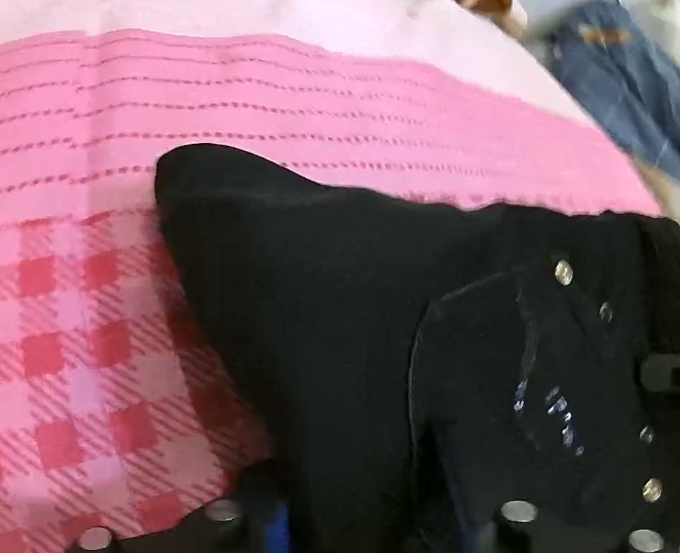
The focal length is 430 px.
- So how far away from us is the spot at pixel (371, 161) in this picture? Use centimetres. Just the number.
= 21
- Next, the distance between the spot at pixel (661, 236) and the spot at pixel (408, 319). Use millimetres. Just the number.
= 171
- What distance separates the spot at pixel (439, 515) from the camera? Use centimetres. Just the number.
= 10
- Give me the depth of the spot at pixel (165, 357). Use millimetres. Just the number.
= 120
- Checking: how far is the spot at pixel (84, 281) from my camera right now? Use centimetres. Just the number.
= 12
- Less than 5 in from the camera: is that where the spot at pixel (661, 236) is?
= No
